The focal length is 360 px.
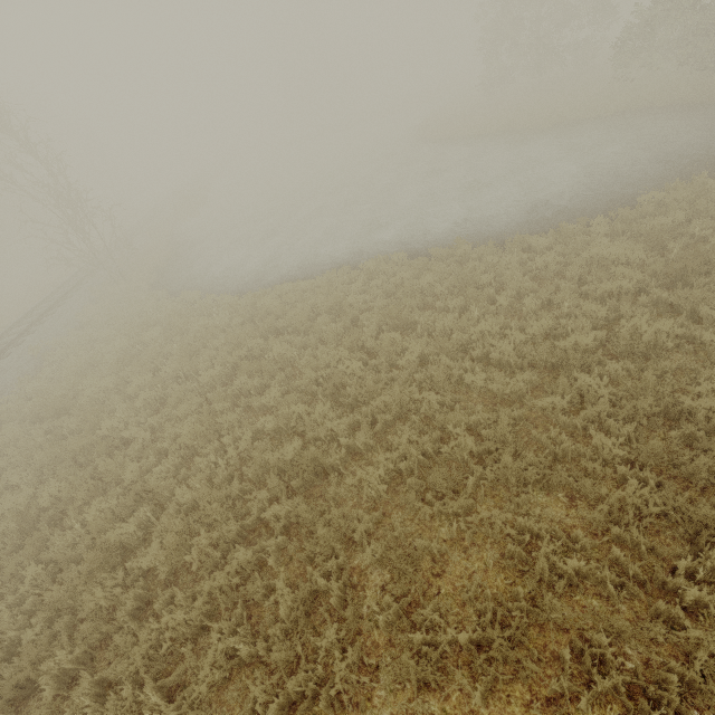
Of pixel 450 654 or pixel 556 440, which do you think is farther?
pixel 556 440

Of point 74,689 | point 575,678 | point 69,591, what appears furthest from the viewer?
point 69,591

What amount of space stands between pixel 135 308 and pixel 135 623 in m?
13.6

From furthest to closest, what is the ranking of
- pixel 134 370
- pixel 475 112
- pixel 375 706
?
pixel 475 112 → pixel 134 370 → pixel 375 706

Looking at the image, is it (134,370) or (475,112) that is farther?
(475,112)

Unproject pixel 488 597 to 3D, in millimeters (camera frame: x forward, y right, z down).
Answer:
(4191, 1539, 2810)

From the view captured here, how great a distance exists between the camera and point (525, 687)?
366 centimetres

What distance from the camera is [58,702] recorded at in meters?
4.65

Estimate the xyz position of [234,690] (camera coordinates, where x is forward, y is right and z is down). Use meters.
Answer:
(4.36, -1.50, 4.06)

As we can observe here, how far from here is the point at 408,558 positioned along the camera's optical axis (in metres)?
4.64

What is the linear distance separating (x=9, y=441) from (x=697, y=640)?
14.3m

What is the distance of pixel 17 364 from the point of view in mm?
14102

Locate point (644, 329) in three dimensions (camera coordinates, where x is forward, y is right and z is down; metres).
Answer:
(6.16, 4.94, -0.49)

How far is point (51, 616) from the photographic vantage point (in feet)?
18.7

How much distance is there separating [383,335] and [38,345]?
48.0ft

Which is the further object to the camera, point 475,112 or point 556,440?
point 475,112

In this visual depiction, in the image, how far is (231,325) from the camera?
11.7 meters

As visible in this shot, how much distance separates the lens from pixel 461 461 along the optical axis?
5.75 metres

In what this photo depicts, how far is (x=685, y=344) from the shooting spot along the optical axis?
20.3 ft

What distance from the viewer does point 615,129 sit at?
17094mm

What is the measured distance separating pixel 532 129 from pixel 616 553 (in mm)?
24933
